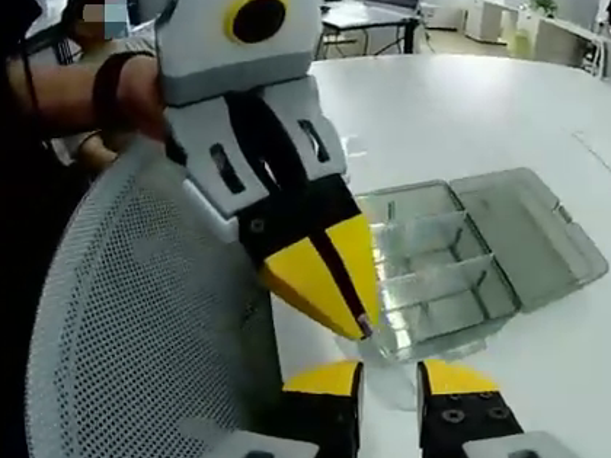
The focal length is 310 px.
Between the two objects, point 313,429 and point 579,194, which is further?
point 579,194

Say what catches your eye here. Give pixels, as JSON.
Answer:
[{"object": "clear compartment box", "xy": [450, 281]}]

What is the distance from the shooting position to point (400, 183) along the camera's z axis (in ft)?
1.21

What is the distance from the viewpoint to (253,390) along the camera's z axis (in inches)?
9.25

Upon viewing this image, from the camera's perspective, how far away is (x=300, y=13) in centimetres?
10.5

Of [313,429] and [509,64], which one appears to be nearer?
[313,429]

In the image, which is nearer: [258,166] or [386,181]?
[258,166]

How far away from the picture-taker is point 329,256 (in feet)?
0.41

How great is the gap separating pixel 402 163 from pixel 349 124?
13.7 cm

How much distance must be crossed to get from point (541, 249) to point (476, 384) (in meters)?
0.23

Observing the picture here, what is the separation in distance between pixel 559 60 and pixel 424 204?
4.25 m

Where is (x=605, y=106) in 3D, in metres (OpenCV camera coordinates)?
(0.828, -0.365, 0.503)

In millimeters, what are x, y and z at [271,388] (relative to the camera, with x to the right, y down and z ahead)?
(-37, 140, 246)

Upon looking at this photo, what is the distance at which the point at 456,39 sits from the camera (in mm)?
3383

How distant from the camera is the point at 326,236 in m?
0.12

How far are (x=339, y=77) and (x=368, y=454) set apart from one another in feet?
2.31

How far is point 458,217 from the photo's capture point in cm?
25.6

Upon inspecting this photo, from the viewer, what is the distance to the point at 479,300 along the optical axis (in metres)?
0.24
